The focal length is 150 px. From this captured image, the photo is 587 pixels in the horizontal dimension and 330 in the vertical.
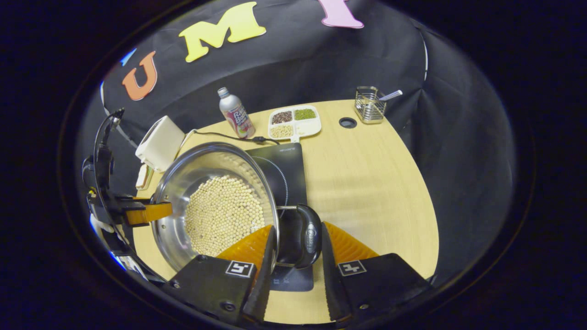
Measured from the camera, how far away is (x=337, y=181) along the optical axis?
303 millimetres

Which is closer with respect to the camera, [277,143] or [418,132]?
[277,143]

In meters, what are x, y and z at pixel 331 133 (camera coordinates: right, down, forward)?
(0.100, -0.109, 0.385)

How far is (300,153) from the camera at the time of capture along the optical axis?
0.304 m

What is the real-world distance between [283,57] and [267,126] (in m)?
0.296

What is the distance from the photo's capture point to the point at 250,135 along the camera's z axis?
1.439ft

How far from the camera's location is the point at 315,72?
43.5 cm

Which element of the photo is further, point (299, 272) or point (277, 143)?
point (277, 143)

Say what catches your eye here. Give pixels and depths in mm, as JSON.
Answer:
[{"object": "pot", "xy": [192, 174], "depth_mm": 231}, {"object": "cooktop", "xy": [284, 169], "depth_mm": 284}]

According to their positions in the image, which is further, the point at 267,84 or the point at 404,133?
the point at 404,133

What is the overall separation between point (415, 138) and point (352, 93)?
0.500 metres

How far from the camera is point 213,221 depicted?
0.212 meters

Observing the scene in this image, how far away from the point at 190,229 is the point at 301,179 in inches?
9.82

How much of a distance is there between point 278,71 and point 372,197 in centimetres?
53.4

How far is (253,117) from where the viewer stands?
1.657ft

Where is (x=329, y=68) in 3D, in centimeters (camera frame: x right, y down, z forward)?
(12.5, -41.7, 41.8)

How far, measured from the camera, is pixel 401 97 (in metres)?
0.486

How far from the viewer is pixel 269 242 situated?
0.352 feet
